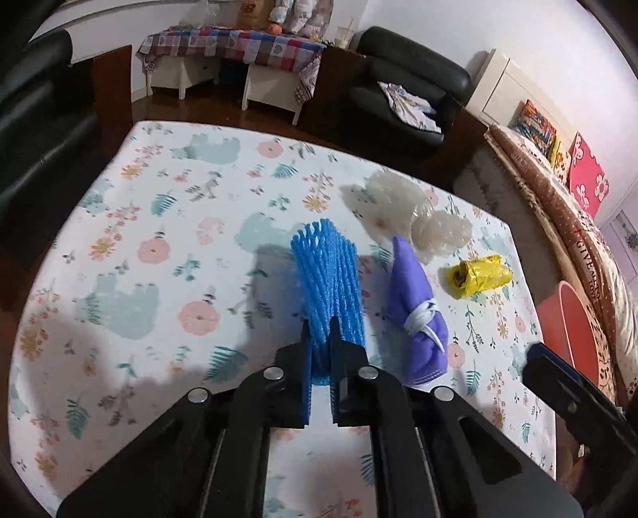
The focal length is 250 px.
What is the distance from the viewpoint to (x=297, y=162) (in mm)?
223

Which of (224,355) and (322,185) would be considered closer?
(224,355)

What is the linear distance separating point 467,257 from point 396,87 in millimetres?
1306

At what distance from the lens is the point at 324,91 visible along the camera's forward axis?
1.022m

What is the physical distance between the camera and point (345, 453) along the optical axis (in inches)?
4.11

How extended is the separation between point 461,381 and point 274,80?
1483mm

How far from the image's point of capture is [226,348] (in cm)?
12.2

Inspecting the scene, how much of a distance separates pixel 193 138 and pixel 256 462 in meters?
0.259

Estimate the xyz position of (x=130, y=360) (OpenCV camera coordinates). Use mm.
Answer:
(-104, 54, 97)

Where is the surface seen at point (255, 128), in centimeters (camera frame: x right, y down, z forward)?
(-35.4, -73.5, 116.1)

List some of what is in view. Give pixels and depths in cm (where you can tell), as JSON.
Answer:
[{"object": "purple pouch", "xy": [414, 314], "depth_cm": 14.0}, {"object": "floral tablecloth", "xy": [167, 247], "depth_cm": 14.2}, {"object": "blue foam net", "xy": [328, 279]}]

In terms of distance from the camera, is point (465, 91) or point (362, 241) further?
point (465, 91)

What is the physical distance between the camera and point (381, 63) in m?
1.130

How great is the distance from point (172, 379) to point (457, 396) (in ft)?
0.426

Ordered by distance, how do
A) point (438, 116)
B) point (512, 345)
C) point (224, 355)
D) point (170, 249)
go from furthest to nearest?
point (438, 116) > point (512, 345) > point (170, 249) > point (224, 355)

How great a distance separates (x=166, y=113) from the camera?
107.7cm

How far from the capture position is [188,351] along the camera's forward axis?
114 mm

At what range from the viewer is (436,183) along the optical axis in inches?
48.07
